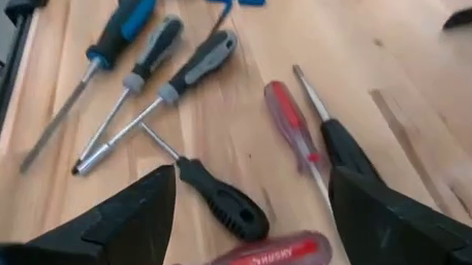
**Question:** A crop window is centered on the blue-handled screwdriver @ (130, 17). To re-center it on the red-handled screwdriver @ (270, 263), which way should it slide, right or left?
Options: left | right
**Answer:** right

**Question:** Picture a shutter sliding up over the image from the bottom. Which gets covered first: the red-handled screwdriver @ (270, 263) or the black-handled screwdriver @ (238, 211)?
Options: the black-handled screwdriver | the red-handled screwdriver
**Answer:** the red-handled screwdriver

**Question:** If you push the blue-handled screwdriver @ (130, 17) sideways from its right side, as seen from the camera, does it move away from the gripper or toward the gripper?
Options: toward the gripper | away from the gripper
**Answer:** away from the gripper

